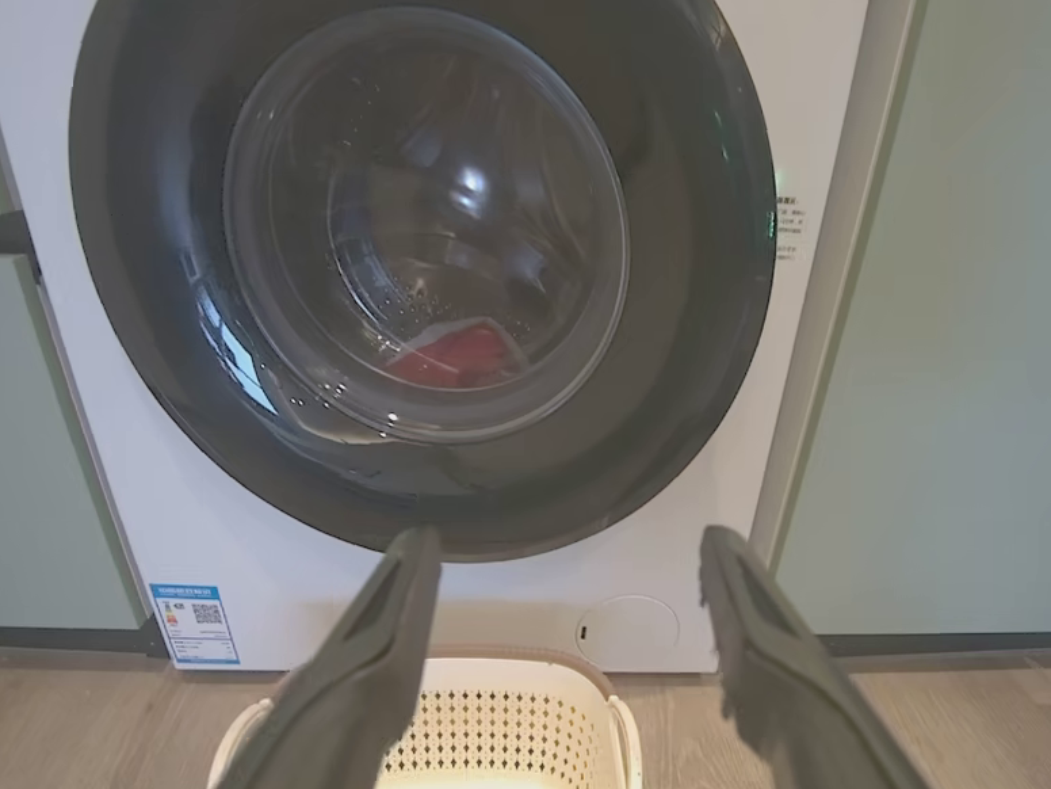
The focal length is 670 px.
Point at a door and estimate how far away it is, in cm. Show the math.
Position in the image: (160, 338)
Edges: (92, 281), (772, 281)
Span in pixels = 772 - 92 = 680 px
Actual span ≈ 50.4 cm
Distance from the camera = focal length · actual span / span in pixels = 670 · 50.4 / 680 = 49.7 cm
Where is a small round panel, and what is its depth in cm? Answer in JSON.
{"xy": [629, 629], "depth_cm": 73.4}
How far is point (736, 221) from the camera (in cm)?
48.0
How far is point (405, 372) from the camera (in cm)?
58.4
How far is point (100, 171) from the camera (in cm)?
44.9
